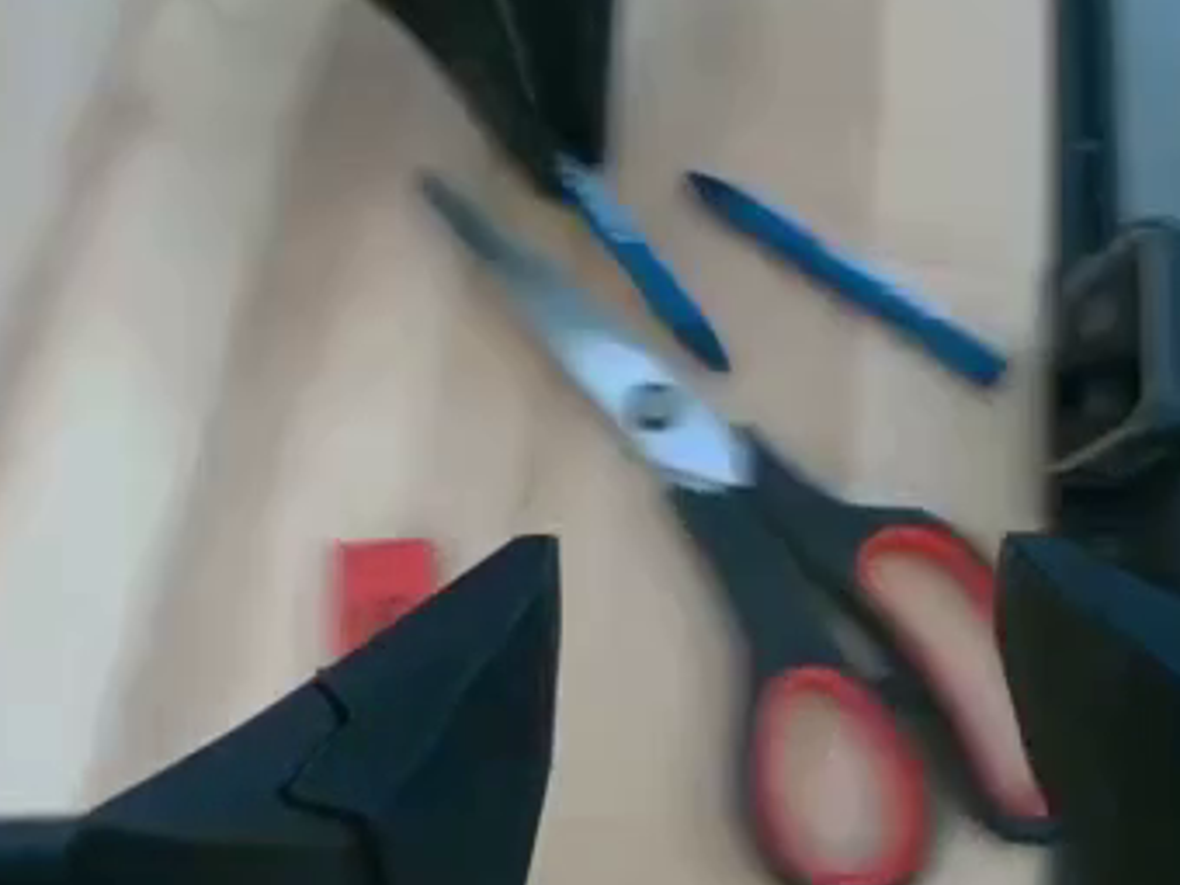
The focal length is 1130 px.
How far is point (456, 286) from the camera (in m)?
0.258
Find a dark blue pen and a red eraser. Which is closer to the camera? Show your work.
Dark blue pen: pixel (869, 293), depth ≈ 26.1 cm
Red eraser: pixel (383, 570), depth ≈ 22.7 cm
Compare the depths: 22.7 < 26.1
Answer: red eraser
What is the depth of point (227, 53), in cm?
27.6
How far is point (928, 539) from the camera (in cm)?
23.5
